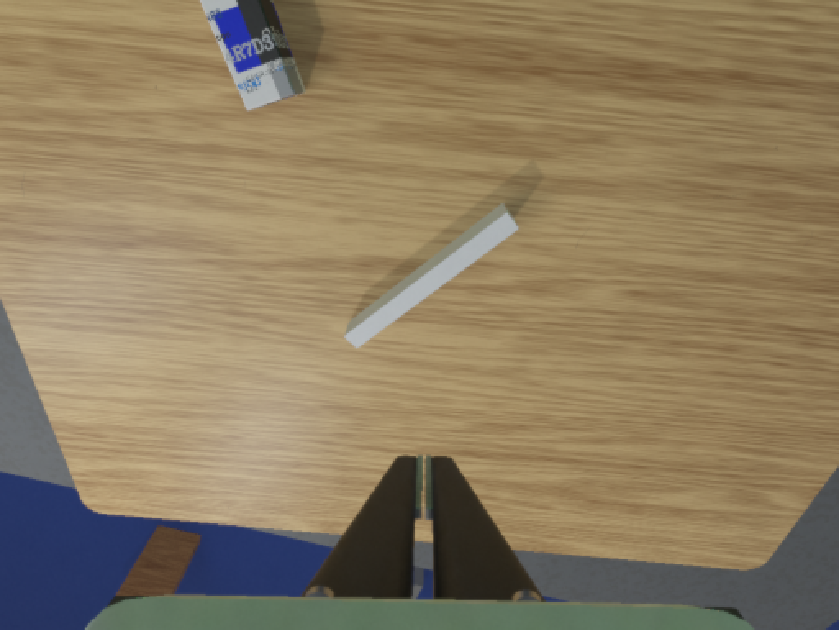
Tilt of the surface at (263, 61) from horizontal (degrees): 0°
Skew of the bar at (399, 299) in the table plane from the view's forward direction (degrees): 46°
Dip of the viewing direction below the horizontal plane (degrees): 61°
